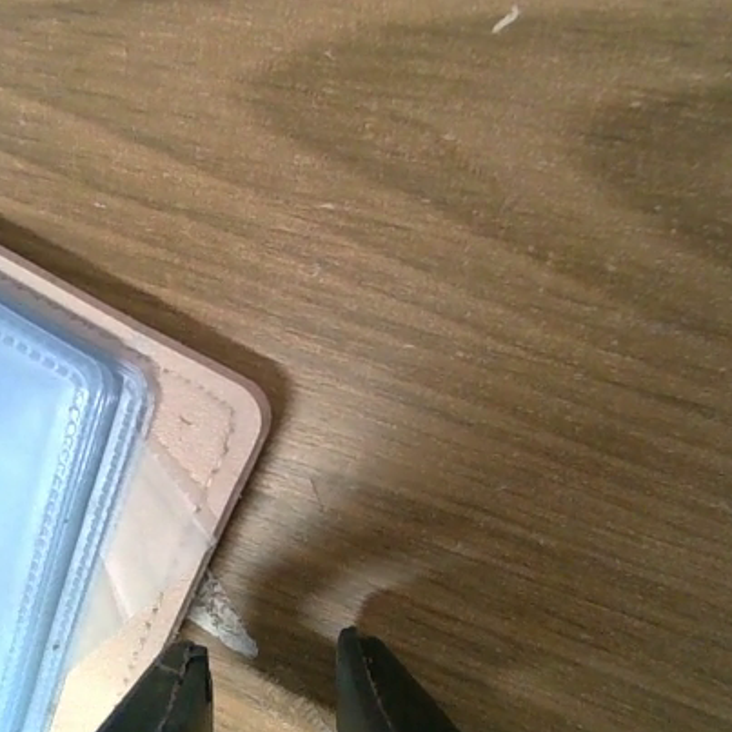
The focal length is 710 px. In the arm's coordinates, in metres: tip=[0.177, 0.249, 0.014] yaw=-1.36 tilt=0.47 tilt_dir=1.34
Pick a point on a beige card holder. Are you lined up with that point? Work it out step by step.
Beige card holder: at (209, 422)
Spot straight below the gripper: (290, 659)
Offset right in the picture ~ -0.009 m
Offset up in the picture ~ 0.035 m
Picture right, in the arm's axes = (cos(yaw), sin(yaw)) = (cos(-1.36), sin(-1.36)) = (0.209, -0.978)
Picture up, in the arm's axes = (-sin(yaw), cos(yaw)) = (0.978, 0.209)
Move = offset right * picture right + offset up * picture up = -0.009 * (0.209, -0.978) + 0.035 * (0.978, 0.209) = (0.032, 0.016) m
Target = tip + move = (0.177, 0.249) + (0.032, 0.016) = (0.209, 0.265) m
Distance to move = sqrt(0.032**2 + 0.016**2) = 0.036 m
Lined up (within 0.02 m)? 0.036 >= 0.02, so no
